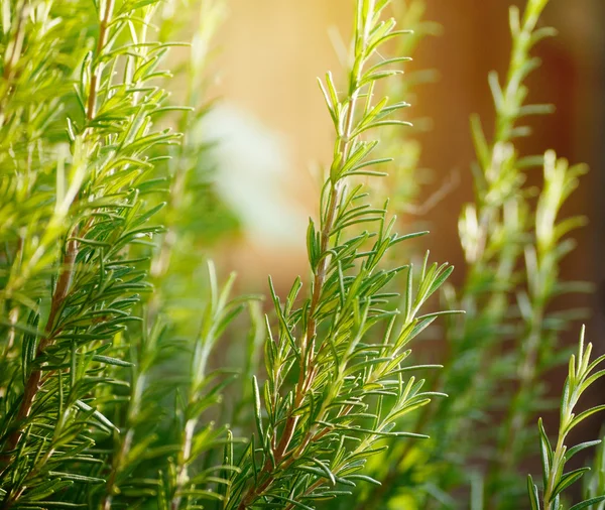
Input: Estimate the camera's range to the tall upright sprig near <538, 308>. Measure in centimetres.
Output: roughly 40.9 cm
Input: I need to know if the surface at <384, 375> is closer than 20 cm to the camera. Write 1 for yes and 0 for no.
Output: 0
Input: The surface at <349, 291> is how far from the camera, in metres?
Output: roughly 0.274 m
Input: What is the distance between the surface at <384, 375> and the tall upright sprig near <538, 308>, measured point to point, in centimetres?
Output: roughly 15.0 cm
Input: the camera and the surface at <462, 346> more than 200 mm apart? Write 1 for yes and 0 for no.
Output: 1
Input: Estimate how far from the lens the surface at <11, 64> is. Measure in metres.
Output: roughly 0.261 m
